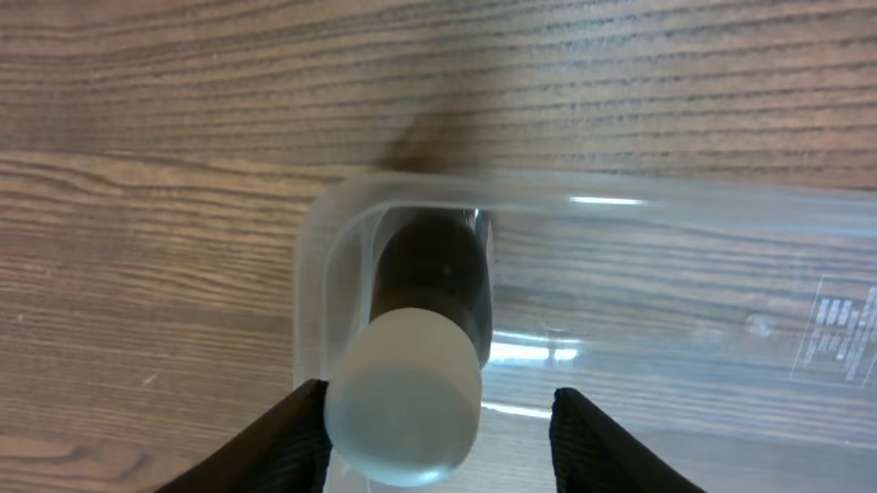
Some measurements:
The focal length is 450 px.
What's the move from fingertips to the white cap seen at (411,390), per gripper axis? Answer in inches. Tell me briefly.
Looks like 0.2 inches left, 0.6 inches up and 0.5 inches back.

